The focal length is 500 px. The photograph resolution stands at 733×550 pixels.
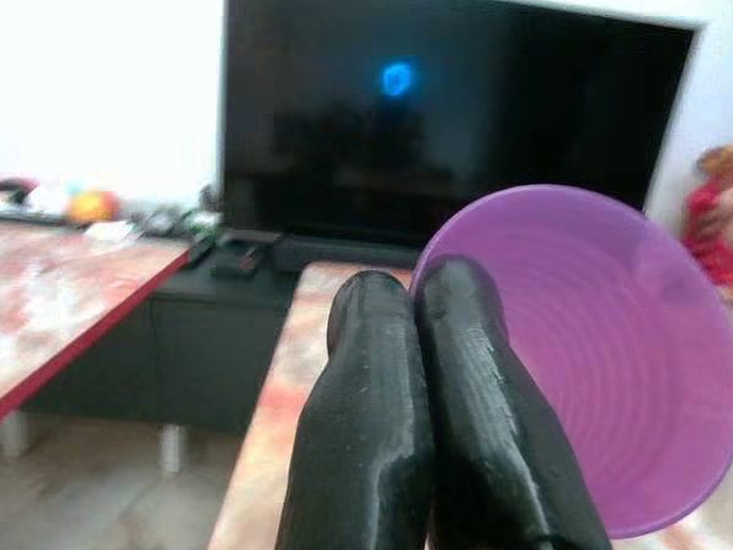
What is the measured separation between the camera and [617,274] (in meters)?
0.130

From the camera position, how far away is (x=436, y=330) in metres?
0.077

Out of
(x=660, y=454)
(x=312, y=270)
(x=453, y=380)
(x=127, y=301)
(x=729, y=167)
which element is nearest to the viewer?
(x=453, y=380)

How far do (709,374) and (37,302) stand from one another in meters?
0.637

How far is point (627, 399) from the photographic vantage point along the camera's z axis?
127 millimetres

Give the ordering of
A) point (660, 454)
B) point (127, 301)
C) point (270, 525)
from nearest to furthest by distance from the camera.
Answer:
point (660, 454) → point (270, 525) → point (127, 301)

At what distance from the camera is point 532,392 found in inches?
2.52

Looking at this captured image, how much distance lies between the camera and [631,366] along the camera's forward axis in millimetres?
129

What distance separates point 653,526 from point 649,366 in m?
0.041

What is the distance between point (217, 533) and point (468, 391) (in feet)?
0.942

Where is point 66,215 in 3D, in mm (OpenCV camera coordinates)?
(-742, -146, 1220)

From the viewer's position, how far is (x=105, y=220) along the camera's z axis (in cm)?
123.6

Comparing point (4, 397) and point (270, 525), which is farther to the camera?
point (4, 397)

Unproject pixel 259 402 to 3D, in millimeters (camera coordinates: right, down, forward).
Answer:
(-91, 108, 421)

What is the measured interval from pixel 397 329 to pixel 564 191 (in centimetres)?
7.0

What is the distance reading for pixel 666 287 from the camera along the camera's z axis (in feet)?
0.400

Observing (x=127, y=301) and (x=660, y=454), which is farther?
(x=127, y=301)

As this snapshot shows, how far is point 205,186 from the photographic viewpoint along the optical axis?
125.8 centimetres

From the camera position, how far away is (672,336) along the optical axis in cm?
12.1

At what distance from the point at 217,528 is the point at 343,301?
0.265 meters

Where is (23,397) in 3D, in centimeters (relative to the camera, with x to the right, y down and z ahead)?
(-28.9, 10.3, 41.8)

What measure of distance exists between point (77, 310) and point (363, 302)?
0.566 m

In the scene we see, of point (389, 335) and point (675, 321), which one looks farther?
point (675, 321)
